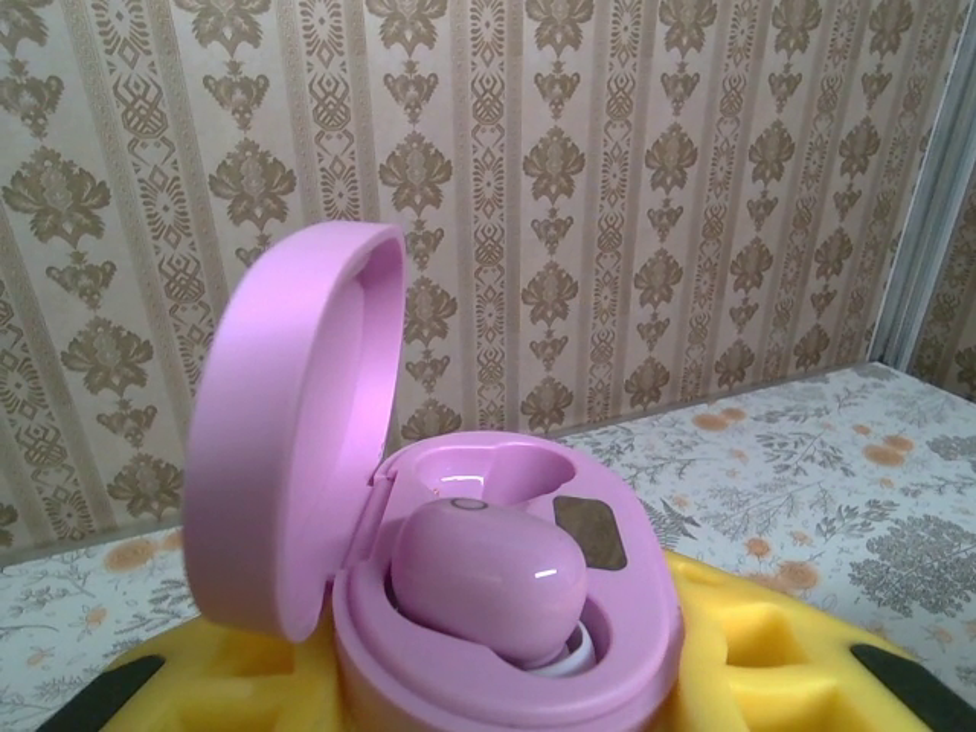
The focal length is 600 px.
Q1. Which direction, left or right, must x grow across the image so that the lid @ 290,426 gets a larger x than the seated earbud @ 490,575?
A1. Left.

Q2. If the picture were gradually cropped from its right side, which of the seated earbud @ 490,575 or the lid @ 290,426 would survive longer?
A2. The lid.

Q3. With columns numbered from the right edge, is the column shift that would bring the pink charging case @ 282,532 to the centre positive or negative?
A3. Negative.

